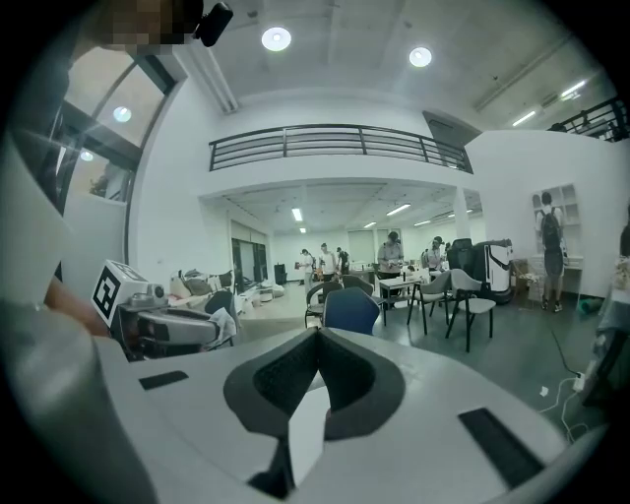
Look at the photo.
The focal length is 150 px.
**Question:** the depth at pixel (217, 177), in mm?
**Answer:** 2349mm

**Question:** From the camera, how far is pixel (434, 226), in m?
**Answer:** 6.346m

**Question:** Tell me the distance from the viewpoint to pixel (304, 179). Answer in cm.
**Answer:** 246.3cm

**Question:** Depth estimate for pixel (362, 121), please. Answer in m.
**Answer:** 2.872m

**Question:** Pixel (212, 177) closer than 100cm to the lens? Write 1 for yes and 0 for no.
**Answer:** 0

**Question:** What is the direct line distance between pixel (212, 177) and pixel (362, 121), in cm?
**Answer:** 361.8cm

